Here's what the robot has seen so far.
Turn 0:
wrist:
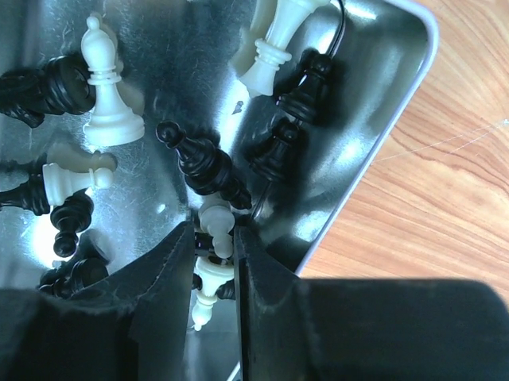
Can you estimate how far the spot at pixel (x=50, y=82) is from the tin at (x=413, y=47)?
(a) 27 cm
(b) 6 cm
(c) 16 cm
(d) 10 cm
(d)

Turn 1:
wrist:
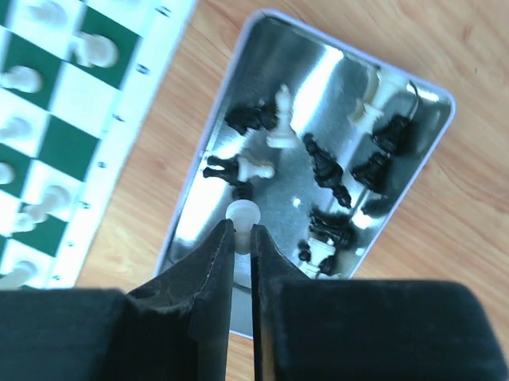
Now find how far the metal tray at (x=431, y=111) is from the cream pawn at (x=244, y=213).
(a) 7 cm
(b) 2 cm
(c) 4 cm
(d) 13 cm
(d)

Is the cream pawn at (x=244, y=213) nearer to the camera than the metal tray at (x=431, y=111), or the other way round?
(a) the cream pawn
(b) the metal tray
(a)

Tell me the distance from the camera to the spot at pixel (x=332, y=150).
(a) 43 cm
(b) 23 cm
(b)

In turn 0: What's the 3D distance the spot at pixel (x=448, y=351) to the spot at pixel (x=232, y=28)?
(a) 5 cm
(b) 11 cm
(b)

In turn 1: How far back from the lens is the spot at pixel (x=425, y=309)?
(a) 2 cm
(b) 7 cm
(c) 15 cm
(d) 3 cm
(d)

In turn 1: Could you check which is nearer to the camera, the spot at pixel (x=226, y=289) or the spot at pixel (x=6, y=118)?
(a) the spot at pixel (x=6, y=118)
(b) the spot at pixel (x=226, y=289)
(b)

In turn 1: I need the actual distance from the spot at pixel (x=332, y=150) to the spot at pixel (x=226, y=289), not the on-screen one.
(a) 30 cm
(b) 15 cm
(b)

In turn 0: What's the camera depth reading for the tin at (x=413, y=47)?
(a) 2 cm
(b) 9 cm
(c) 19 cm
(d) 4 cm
(b)

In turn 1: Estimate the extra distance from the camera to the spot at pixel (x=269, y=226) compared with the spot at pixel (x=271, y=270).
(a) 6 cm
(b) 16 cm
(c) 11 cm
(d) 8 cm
(b)

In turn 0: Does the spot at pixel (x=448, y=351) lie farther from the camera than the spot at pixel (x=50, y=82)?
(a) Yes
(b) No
(b)

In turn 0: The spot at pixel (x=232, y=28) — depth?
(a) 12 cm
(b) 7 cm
(a)

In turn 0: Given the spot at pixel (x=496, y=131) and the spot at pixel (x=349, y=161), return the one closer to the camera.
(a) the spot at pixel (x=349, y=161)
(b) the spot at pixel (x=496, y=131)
(a)

